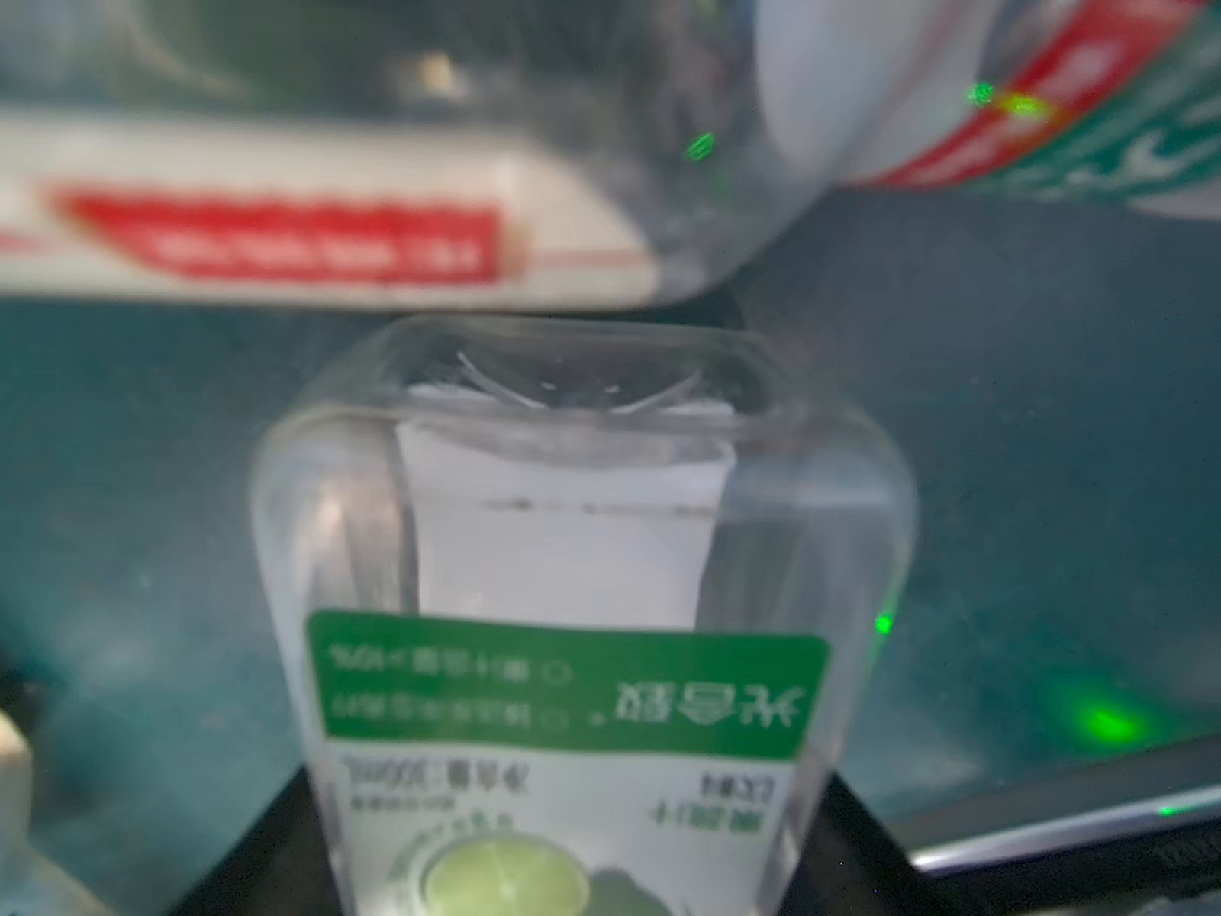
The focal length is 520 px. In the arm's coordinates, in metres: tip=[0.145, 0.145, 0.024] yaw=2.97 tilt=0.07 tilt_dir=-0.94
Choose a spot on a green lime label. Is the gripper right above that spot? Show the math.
Green lime label: at (414, 678)
Where the gripper would land: (545, 649)
Error right in the image ≈ -0.011 m
Error up in the image ≈ 0.041 m (measured in the arm's xy plane; from this camera angle, the point appears below the landing spot)
Image right, in the arm's axes = (cos(yaw), sin(yaw)) = (cos(2.97), sin(2.97)) = (-0.985, 0.171)
Image up, in the arm's axes = (-sin(yaw), cos(yaw)) = (-0.171, -0.985)
Move = error right × image right + error up × image up = -0.011 × (-0.985, 0.171) + 0.041 × (-0.171, -0.985) = (0.004, -0.042) m
Goal = tip + move = (0.145, 0.145) + (0.004, -0.042) = (0.149, 0.103) m
Length of the move = √(0.004² + (-0.042)²) = 0.042 m
Lined up (within 0.02 m)? 0.042 ≥ 0.02, so no
